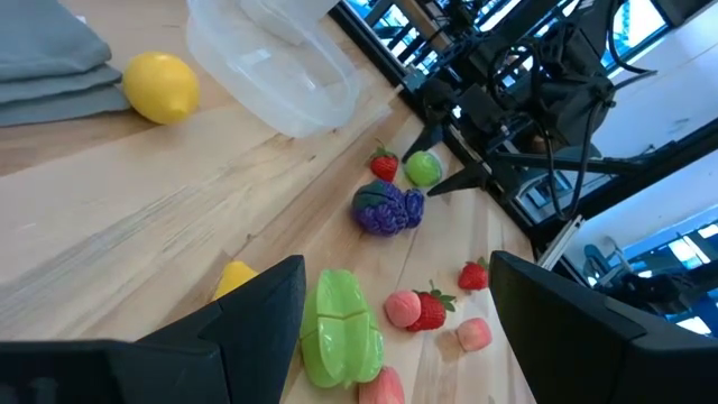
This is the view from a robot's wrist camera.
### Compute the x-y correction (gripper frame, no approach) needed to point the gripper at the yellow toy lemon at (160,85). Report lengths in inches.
left: 5.3 inches and up: 1.9 inches

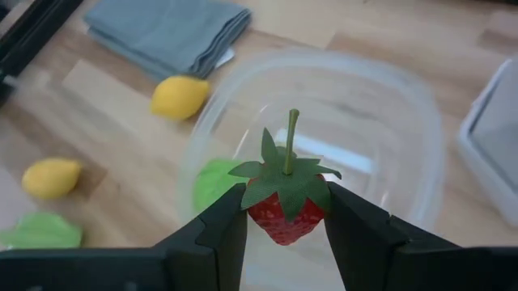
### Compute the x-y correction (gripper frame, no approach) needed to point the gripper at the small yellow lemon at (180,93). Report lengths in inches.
left: 3.4 inches and up: 0.6 inches

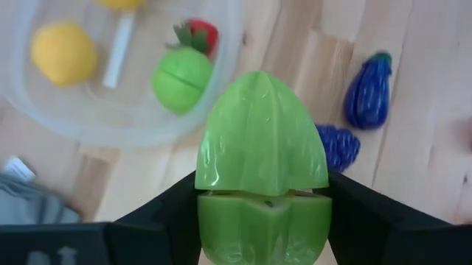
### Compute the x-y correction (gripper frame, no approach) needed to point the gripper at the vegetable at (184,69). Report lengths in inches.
left: 2.0 inches and up: 1.6 inches

